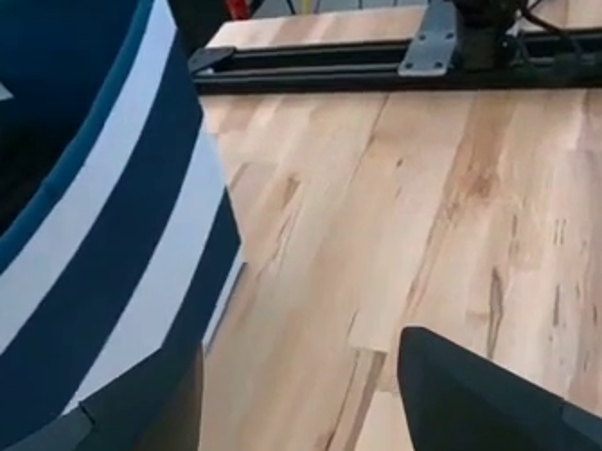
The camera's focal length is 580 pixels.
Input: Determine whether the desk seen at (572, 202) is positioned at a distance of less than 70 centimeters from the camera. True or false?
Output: true
